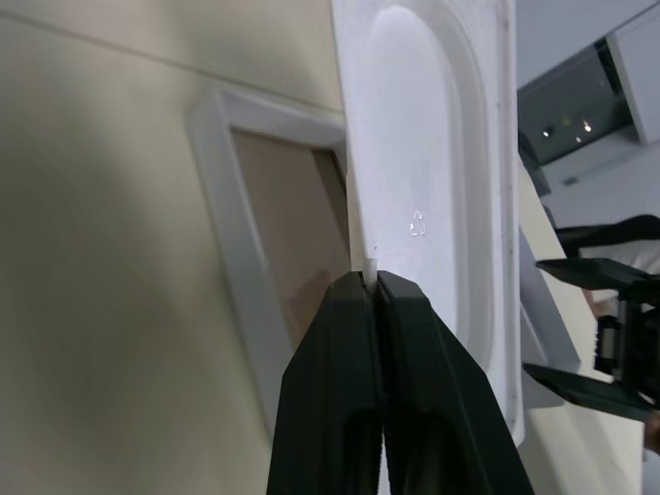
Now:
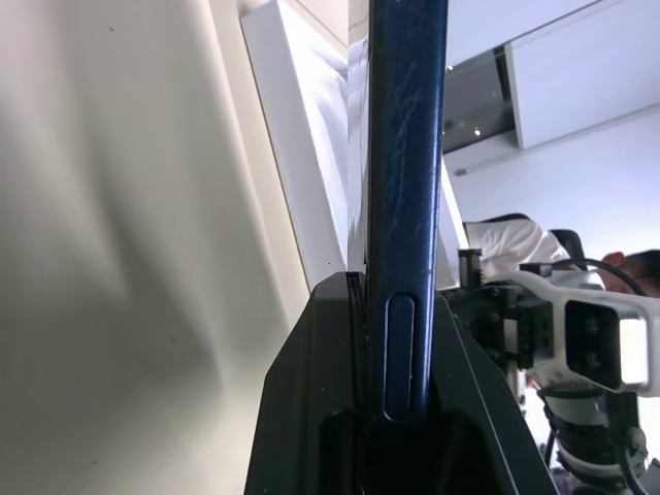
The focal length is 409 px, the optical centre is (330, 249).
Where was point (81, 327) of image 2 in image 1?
out of view
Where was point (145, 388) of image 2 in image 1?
out of view
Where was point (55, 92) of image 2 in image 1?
out of view
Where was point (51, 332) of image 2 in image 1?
out of view
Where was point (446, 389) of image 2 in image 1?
on the gripper
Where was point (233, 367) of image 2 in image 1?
out of view
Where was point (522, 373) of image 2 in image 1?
out of view
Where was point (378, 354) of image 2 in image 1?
on the gripper
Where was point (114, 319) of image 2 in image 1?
out of view
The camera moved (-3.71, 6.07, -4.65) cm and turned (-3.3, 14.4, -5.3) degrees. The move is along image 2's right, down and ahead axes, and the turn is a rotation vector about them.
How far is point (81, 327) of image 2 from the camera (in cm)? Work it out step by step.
In image 1: out of view, so can't triangulate
Depth ≈ 9.8 cm
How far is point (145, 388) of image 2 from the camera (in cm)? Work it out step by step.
In image 1: out of view, so can't triangulate
Depth ≈ 10.7 cm
